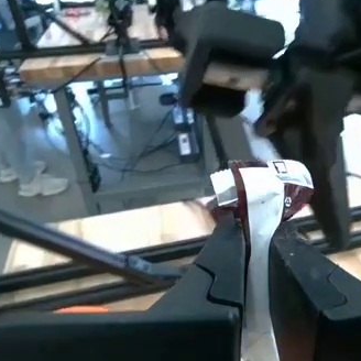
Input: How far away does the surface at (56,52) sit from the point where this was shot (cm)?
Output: 147.9cm, roughly.
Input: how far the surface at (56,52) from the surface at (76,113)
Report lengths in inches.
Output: Roughly 9.7in.
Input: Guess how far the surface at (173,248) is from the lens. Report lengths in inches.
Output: It's roughly 21.9in from the lens.
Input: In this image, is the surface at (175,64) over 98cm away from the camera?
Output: yes
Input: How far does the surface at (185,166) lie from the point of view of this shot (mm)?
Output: Maybe 1939mm.
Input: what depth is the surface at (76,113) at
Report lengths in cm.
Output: The surface at (76,113) sits about 155.7cm away.
